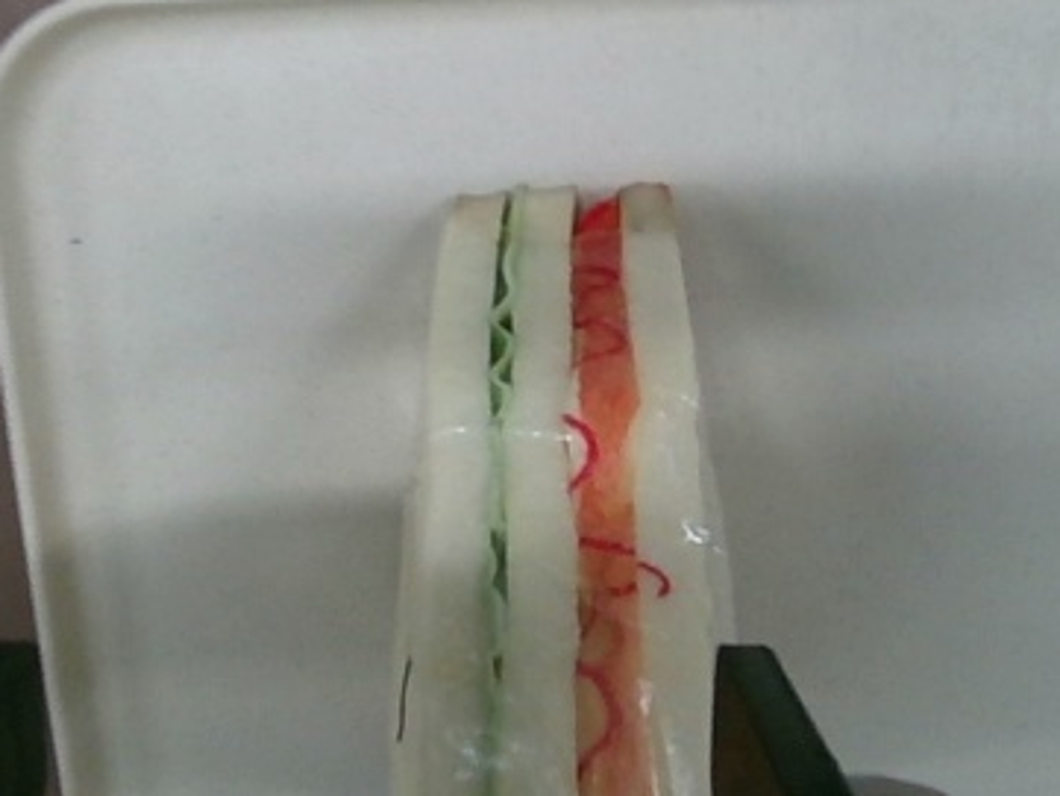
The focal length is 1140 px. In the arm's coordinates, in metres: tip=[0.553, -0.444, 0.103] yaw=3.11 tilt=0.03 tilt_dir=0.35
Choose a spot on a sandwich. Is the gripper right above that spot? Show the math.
Sandwich: at (565, 574)
Where the gripper would land: (399, 597)
Offset right in the image: about 0.027 m
Offset up in the image: about 0.004 m
Image right, in the arm's axes = (cos(yaw), sin(yaw)) = (cos(3.11), sin(3.11)) = (-1.000, 0.032)
Image up, in the arm's axes = (-sin(yaw), cos(yaw)) = (-0.032, -1.000)
Move = offset right * image right + offset up * image up = 0.027 * (-1.000, 0.032) + 0.004 * (-0.032, -1.000) = (-0.027, -0.003) m
Target = tip + move = (0.553, -0.444) + (-0.027, -0.003) = (0.526, -0.447) m
Length of the move = sqrt((-0.027)^2 + (-0.003)^2) = 0.027 m
Lined up (within 0.02 m)? 0.027 >= 0.02, so no
